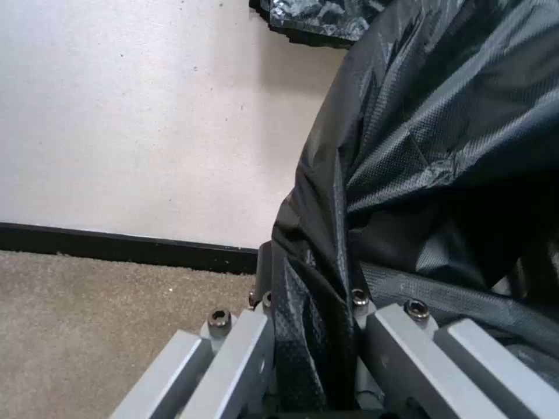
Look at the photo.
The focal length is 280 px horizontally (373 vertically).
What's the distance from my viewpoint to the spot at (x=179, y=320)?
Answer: Maybe 21.4 in.
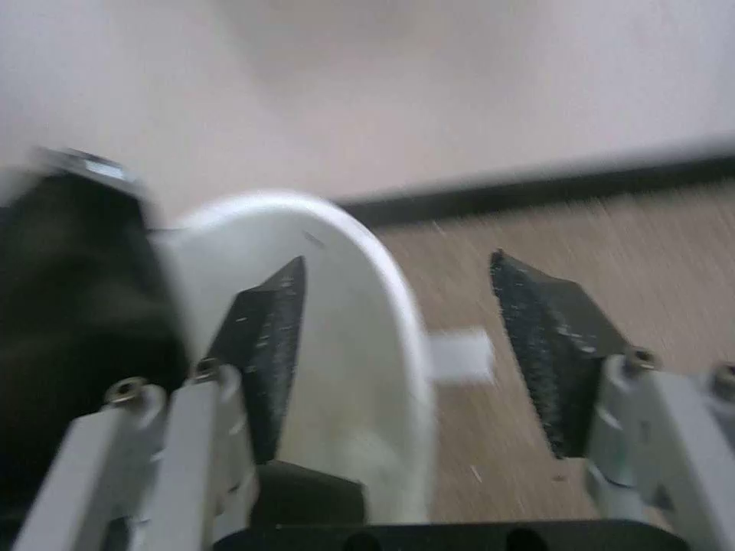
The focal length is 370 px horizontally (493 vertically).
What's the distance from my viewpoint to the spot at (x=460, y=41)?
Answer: Maybe 16.4 in.
